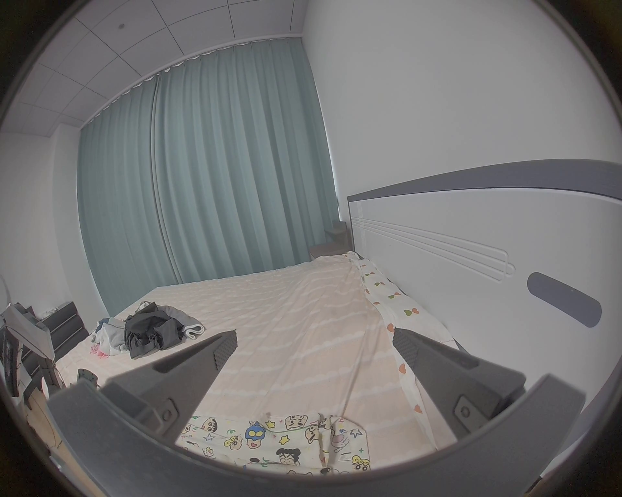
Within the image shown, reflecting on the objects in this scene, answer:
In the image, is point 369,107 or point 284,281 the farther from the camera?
point 284,281

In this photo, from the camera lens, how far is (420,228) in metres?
0.462

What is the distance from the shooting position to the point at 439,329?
36.5 centimetres

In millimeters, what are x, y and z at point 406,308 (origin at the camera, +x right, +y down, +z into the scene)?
(273, 170, 425)

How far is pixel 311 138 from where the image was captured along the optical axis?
1435 millimetres

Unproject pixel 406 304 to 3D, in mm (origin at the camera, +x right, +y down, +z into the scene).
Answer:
(285, 165, 442)

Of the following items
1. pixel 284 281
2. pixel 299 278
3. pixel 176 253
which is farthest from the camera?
pixel 176 253

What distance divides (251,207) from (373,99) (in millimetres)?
1254

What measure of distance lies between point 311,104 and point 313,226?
1.241m

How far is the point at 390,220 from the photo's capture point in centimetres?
65.6

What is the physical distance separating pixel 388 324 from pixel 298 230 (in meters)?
1.339

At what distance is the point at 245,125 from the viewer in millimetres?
1278

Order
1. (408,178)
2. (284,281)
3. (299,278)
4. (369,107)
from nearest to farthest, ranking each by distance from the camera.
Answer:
(408,178)
(369,107)
(299,278)
(284,281)

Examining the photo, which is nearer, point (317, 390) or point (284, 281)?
point (317, 390)

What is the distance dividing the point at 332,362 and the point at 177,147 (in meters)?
2.027

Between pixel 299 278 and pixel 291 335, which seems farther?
pixel 299 278

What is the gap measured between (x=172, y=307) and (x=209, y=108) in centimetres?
177.8

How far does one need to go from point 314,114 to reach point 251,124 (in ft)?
1.996

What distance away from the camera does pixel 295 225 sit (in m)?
1.613

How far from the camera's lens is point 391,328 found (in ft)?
1.239

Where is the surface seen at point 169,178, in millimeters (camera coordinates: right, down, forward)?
(-1354, -675, 1250)

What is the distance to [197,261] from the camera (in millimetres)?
1492

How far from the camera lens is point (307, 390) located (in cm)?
31.4
